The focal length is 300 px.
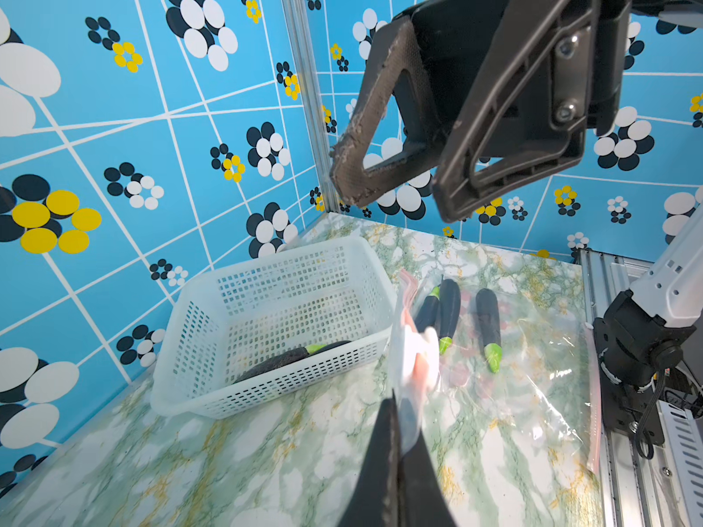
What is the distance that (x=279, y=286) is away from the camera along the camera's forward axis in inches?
25.74

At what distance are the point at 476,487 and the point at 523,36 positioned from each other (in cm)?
46.1

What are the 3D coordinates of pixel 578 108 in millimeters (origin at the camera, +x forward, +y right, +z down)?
(94, 82, -52)

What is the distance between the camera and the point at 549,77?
0.089 metres

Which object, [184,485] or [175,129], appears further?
[175,129]

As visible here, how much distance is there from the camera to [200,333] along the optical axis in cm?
56.2

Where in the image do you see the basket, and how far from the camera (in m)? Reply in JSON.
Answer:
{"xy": [284, 274], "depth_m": 0.645}

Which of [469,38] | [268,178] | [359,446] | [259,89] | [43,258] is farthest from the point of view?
[268,178]

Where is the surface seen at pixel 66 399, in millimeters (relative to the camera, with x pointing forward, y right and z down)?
(539, -436, 196)

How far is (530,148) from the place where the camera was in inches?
4.09

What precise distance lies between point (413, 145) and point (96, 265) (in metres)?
0.571

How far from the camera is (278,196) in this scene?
0.823 meters

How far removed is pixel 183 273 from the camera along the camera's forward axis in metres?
0.650

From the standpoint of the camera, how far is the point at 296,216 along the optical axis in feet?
2.959

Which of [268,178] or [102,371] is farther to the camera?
[268,178]

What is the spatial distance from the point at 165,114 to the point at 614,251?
981 mm

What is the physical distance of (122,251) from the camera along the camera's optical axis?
1.804 feet

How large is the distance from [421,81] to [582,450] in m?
0.496
